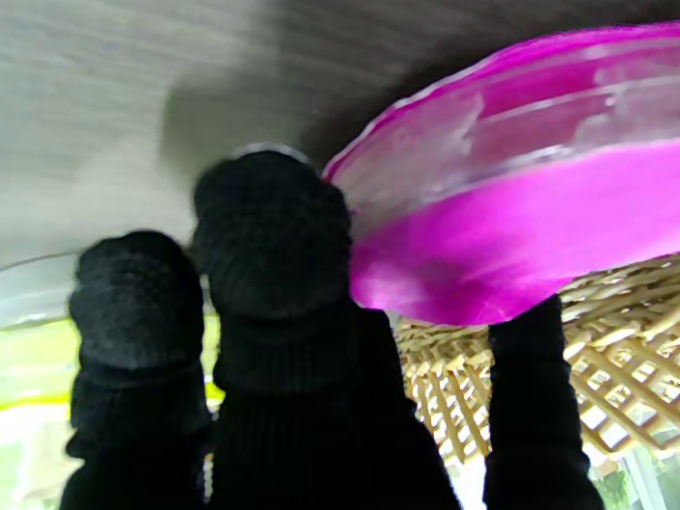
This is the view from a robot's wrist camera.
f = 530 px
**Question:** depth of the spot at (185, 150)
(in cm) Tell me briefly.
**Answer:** The estimated depth of the spot at (185, 150) from the camera is 10.4 cm.

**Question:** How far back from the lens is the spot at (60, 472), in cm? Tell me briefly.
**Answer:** The spot at (60, 472) sits 44.4 cm from the camera.

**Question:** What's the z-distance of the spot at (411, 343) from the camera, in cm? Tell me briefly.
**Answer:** The estimated depth of the spot at (411, 343) from the camera is 28.9 cm.

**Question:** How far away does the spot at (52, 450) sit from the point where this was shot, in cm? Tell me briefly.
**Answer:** The distance from the camera to the spot at (52, 450) is 44.7 cm.

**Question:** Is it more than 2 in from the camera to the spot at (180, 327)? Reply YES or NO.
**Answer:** YES

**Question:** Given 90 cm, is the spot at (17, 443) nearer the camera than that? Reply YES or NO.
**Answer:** YES

